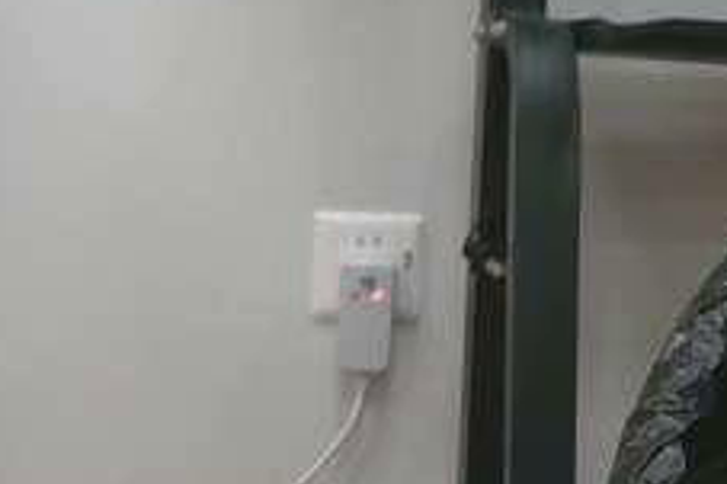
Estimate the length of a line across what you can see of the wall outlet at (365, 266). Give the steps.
Real span ≈ 8.5 cm
Opposite edges: (312, 266), (421, 266)
Span in pixels = 421 - 312 = 109 px
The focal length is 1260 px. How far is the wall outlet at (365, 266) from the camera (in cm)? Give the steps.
Distance = focal length · real span / span in pixels = 1260 · 8.5 / 109 = 98.3 cm
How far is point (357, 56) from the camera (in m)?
0.974
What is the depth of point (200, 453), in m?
1.011
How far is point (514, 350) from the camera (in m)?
0.740
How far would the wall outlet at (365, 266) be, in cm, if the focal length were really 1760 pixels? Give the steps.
Distance = focal length · real span / span in pixels = 1760 · 8.5 / 109 = 137.2 cm
